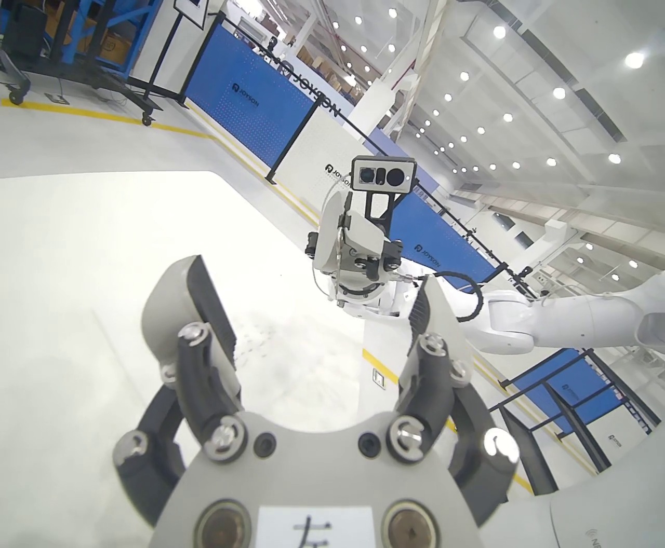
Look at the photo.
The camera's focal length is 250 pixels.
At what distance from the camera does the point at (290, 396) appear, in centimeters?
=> 35.5 cm.
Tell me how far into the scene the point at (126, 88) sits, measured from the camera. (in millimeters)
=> 1846 mm.
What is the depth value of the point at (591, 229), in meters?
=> 3.857 m.
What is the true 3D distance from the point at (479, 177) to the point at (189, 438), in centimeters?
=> 762.1 cm.
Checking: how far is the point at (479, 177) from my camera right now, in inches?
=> 240.5 in.
